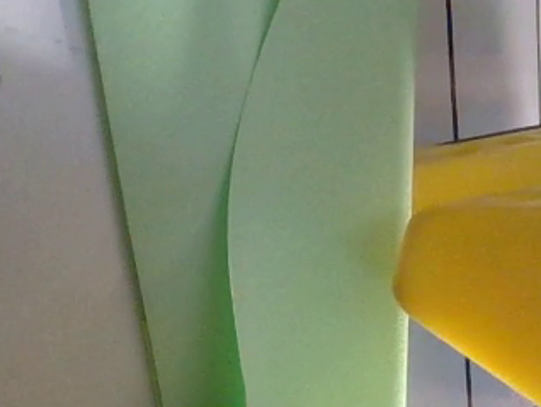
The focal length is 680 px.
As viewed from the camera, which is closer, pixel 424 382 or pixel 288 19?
pixel 288 19

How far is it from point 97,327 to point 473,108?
0.490 feet

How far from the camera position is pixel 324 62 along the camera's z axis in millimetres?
99

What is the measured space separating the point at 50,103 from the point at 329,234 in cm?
4.5

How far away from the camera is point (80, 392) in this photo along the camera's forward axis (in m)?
0.080

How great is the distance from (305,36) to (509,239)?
1.57 inches

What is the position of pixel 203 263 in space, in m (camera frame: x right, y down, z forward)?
(-0.009, 0.008, 0.093)

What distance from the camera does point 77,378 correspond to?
0.079 m

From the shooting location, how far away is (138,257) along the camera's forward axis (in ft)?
0.283

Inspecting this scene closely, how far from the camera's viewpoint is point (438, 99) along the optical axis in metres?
0.176

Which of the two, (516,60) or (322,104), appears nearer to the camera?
(322,104)

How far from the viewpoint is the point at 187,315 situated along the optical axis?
0.092 metres

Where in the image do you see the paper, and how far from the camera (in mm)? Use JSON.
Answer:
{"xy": [322, 191], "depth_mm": 100}

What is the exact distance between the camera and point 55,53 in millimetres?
75

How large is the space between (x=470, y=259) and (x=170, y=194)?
0.132 ft

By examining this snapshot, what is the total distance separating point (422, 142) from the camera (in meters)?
0.168

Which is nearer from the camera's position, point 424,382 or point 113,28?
point 113,28

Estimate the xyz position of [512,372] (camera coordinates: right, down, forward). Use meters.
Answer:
(0.031, 0.021, 0.087)
